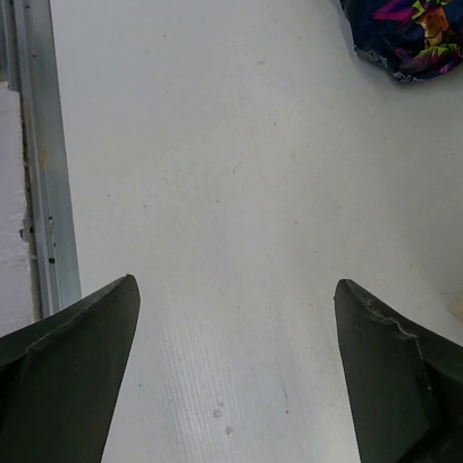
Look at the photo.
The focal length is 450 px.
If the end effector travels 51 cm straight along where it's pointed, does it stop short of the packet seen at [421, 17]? nope
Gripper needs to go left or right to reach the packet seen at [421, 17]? Going by the photo, right.
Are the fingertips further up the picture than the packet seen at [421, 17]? Nope.
